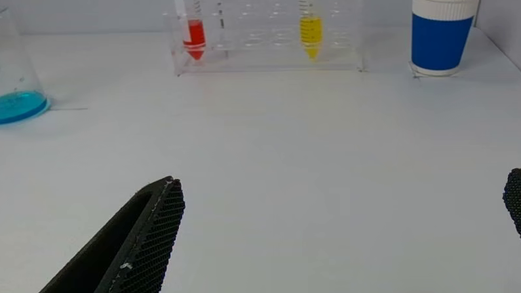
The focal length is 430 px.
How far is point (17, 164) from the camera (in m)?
0.39
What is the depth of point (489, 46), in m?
0.59
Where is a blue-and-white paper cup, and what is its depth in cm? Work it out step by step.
Location: (446, 0)
Edges: (412, 27), (470, 30)
Size in pixels = √((470 - 412)² + (30 - 27)²) = 58 px
Real size ≈ 6.4 cm
Depth = focal length · real size / size in pixels = 430 · 6.4 / 58 = 47.4 cm
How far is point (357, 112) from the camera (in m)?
0.45
